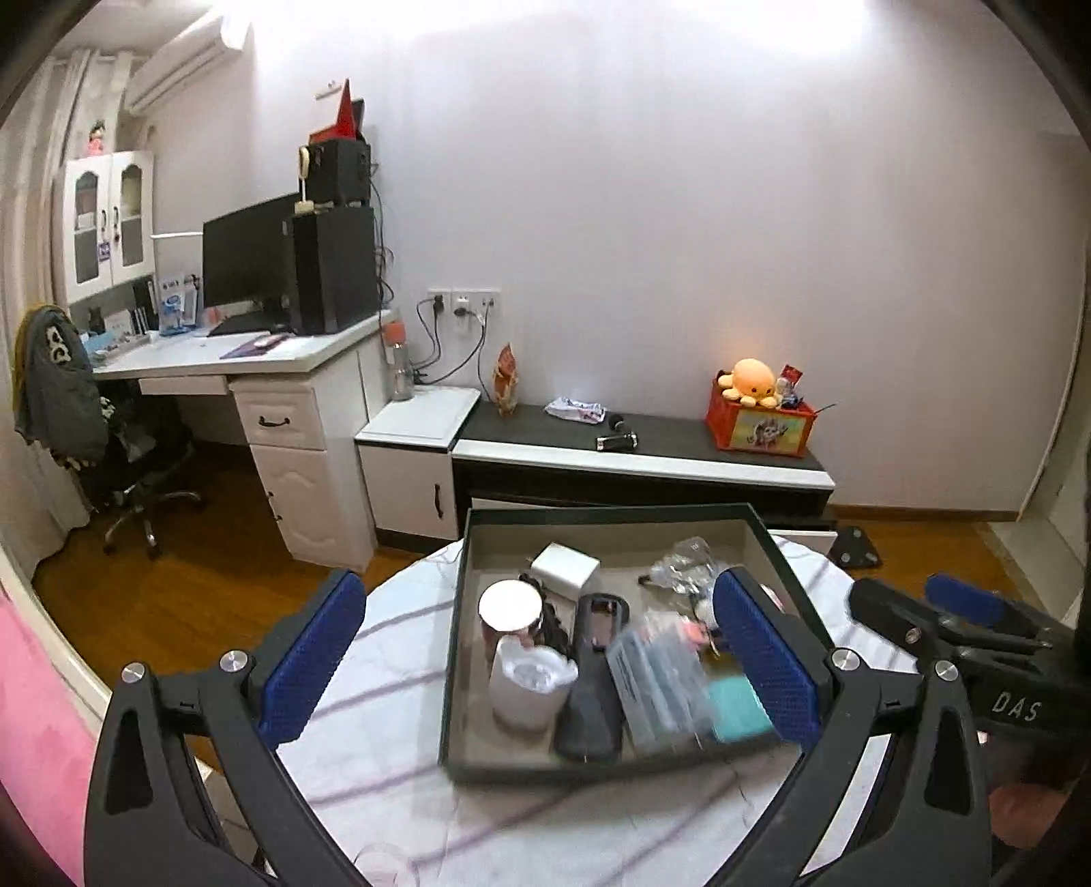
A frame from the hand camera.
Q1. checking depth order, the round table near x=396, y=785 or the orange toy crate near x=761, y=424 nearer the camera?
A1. Pretty sure it's the round table.

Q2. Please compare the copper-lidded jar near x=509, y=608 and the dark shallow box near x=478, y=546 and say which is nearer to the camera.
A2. the copper-lidded jar

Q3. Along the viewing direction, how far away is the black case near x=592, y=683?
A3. Estimated at 10.5 inches.

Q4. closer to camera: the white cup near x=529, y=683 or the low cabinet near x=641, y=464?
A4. The white cup is closest.

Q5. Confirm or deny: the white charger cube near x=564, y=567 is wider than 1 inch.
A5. Yep.

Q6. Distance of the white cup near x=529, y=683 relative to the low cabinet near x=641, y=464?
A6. 38.0 inches

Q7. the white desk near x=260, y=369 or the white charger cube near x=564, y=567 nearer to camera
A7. The white charger cube is nearer.

